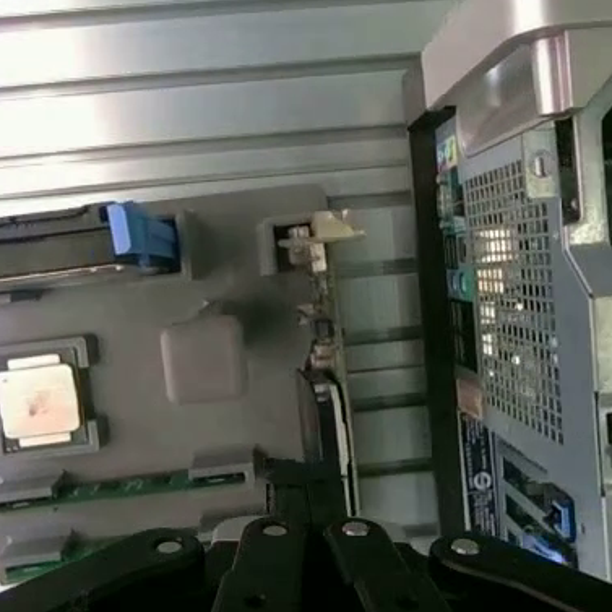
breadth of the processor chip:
4.2 centimetres
